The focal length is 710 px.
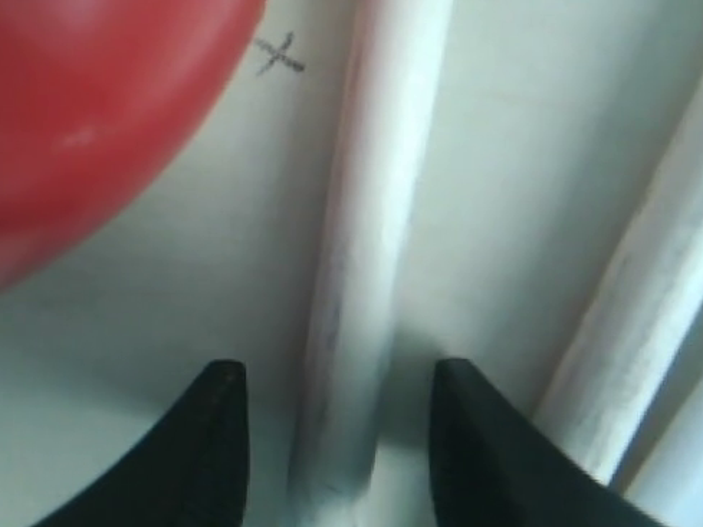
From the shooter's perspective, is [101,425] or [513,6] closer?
[513,6]

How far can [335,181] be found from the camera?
4.60 inches

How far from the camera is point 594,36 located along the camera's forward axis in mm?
111

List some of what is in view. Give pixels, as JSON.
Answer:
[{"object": "drum", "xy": [35, 73]}]

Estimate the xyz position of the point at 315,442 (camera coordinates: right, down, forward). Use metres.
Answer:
(-0.006, 0.030, 0.123)

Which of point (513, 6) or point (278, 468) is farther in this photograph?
point (278, 468)

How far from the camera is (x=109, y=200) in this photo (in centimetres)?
7.2

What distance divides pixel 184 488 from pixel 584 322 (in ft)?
0.224

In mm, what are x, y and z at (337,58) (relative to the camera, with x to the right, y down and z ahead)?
(-2, -34, 116)

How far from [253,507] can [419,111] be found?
79 millimetres

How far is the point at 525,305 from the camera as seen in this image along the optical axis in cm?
12.1

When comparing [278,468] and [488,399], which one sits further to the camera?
[278,468]

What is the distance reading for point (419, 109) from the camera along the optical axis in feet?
0.369

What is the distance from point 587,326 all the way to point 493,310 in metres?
0.015

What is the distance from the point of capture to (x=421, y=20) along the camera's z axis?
110 millimetres

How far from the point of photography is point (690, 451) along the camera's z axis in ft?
0.388

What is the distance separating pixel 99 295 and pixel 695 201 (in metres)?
0.101

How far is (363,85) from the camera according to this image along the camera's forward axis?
0.366ft
